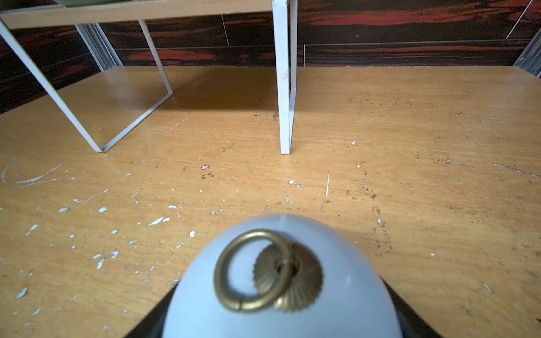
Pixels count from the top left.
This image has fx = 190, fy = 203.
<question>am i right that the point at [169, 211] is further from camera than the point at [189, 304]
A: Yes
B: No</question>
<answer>A</answer>
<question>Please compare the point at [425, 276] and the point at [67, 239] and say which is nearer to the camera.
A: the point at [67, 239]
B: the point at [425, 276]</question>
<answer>B</answer>
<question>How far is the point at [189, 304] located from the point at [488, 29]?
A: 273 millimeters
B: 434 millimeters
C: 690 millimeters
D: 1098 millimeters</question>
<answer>C</answer>
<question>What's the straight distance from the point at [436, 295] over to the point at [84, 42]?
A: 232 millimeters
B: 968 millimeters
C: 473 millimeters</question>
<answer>B</answer>
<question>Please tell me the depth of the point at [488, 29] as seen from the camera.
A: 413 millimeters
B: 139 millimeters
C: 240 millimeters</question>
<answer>A</answer>
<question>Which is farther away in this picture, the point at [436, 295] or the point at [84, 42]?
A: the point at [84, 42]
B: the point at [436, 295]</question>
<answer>A</answer>
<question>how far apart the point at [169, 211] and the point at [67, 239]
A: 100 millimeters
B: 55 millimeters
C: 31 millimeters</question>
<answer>A</answer>
